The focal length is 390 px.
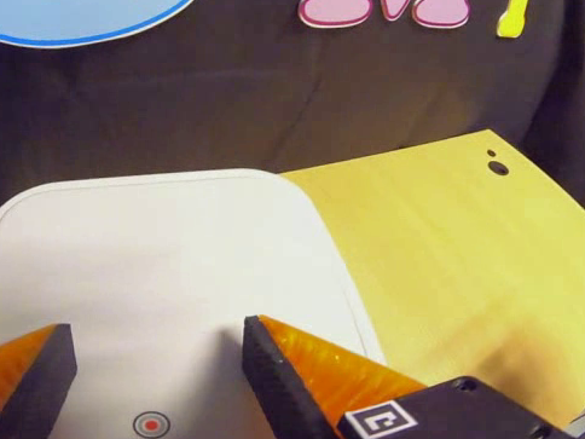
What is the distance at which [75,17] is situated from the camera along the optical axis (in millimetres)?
302

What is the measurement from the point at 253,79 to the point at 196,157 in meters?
0.17

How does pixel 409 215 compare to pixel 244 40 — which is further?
pixel 409 215

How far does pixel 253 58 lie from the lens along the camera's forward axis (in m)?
0.47

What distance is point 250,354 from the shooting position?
15.2 centimetres

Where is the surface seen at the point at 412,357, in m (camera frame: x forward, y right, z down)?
(0.506, 0.186, 0.221)

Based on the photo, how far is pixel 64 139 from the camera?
1.436ft

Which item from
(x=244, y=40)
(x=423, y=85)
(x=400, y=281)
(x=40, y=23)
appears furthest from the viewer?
(x=423, y=85)

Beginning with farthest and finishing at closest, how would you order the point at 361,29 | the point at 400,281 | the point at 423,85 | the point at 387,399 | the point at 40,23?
the point at 423,85, the point at 400,281, the point at 361,29, the point at 40,23, the point at 387,399

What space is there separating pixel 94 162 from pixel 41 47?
22.5 centimetres

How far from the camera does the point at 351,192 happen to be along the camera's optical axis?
71.8cm

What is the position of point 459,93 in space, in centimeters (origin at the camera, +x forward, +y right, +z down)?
(74.3, 38.1, -27.3)

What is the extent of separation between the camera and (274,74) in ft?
1.68

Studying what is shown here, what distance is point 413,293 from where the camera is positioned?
57.9 cm

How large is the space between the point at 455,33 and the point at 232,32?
432 millimetres

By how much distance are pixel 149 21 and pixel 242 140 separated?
281 millimetres

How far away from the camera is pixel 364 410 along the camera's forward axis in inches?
3.55

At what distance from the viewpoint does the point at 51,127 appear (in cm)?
41.0

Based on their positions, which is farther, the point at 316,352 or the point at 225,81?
the point at 225,81

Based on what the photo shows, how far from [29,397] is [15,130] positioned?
0.45m

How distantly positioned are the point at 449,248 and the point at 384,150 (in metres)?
0.28

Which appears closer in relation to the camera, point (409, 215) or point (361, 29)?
point (361, 29)

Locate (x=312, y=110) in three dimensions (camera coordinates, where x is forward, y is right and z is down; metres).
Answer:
(0.608, 0.039, -0.195)
